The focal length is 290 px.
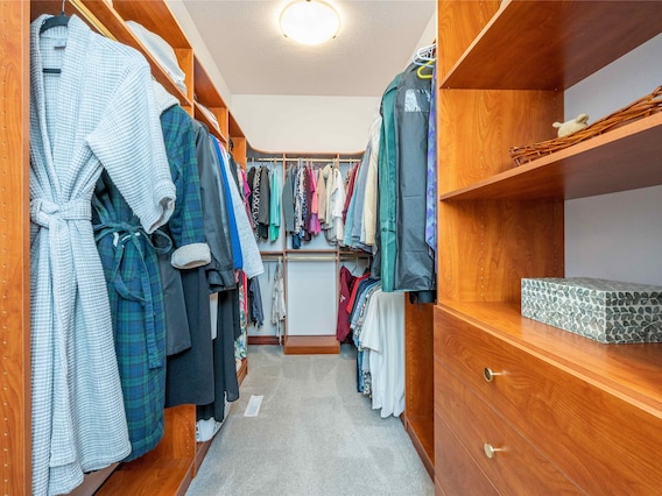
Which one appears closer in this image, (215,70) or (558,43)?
(558,43)

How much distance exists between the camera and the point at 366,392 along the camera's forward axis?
1.84 metres

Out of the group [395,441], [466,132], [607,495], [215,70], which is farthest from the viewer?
[215,70]

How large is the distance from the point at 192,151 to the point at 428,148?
85cm

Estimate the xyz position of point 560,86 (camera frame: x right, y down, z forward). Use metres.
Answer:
(0.76, -0.54, 1.01)

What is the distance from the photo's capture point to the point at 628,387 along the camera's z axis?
41 centimetres

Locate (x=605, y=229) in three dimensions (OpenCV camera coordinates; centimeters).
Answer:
(79, -5, 88)

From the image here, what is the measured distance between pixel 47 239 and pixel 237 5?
1973mm

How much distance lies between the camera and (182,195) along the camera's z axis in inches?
38.7

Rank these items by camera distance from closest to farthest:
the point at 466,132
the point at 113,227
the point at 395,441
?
the point at 113,227 < the point at 466,132 < the point at 395,441

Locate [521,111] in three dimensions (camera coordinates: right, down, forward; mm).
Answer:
(647, -467, 1028)

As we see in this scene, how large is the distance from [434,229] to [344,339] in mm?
1846

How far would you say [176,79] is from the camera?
1215 mm

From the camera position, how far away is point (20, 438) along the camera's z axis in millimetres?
566

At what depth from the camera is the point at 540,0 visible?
2.19ft

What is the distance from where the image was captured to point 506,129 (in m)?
1.03

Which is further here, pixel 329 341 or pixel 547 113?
pixel 329 341

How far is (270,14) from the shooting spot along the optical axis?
1949 millimetres

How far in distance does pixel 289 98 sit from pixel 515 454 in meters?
3.23

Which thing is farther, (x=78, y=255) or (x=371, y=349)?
(x=371, y=349)

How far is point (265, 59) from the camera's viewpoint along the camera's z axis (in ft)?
7.98

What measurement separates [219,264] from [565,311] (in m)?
1.02

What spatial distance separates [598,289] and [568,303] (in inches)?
2.9
